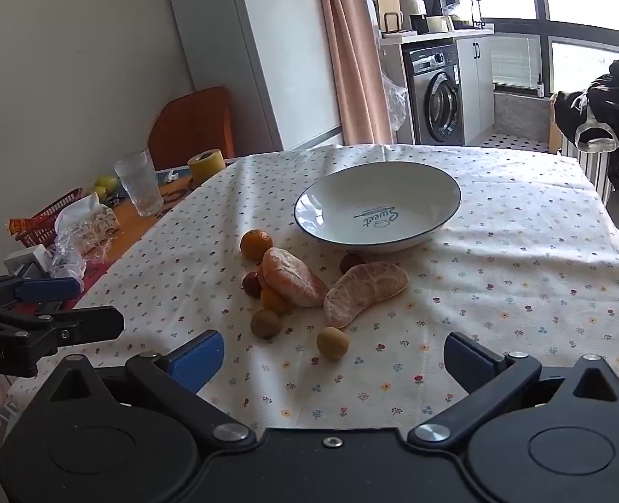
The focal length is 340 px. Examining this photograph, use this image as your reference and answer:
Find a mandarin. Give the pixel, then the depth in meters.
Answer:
(256,244), 0.409 meters

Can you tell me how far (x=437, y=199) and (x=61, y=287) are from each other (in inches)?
16.37

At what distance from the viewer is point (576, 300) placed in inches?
9.70

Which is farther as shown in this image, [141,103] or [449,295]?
[141,103]

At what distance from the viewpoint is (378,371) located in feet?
0.84

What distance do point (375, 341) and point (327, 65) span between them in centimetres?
125.4

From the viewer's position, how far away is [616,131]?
28.83 inches

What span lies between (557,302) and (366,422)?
203 mm

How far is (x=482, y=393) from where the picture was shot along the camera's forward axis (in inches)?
2.59

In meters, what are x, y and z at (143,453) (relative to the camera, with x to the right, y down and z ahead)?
(-0.030, 0.035, 0.047)

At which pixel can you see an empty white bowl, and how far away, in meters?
[378, 207], 0.447 meters

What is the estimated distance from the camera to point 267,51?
1.03 m

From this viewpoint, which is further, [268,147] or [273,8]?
[268,147]

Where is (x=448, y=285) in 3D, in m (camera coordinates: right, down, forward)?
(0.134, 0.033, 0.313)

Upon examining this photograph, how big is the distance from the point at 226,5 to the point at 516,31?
2315 millimetres

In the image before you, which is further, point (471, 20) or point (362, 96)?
point (471, 20)

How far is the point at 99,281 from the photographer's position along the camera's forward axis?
470 millimetres

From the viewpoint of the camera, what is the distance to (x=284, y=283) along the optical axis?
318 mm

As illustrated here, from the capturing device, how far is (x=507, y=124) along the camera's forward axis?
2366 millimetres
